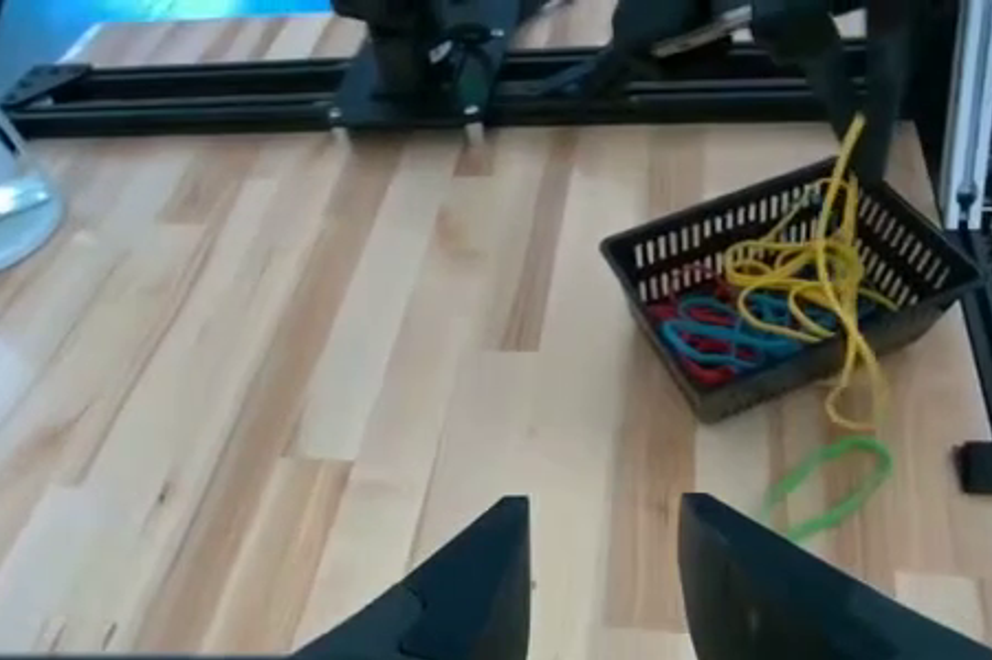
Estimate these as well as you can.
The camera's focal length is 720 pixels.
The black gridded bin located at 665,254 lies ahead of the gripper tips, along the gripper axis, by 30.0 cm.
To reach the black gridded bin located at 665,254, the hand has to go right.
